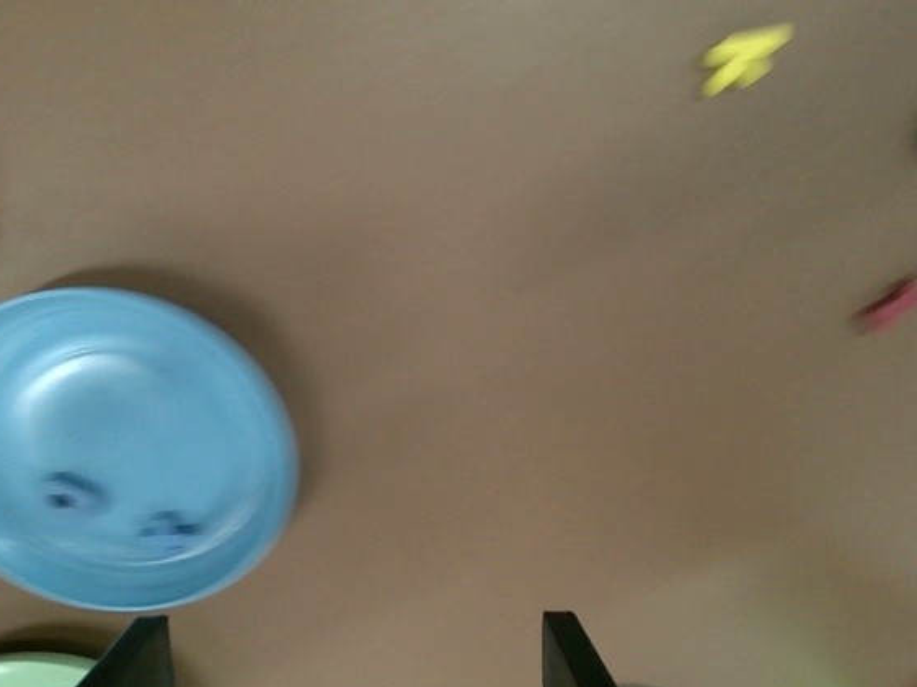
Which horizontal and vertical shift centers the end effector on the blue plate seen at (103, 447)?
I'd say 6.3 inches to the left and 0.2 inches up.
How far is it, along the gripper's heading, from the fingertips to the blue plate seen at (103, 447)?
It's 8.1 inches.
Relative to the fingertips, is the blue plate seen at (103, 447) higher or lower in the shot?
In the shot, the blue plate seen at (103, 447) appears higher than the fingertips.
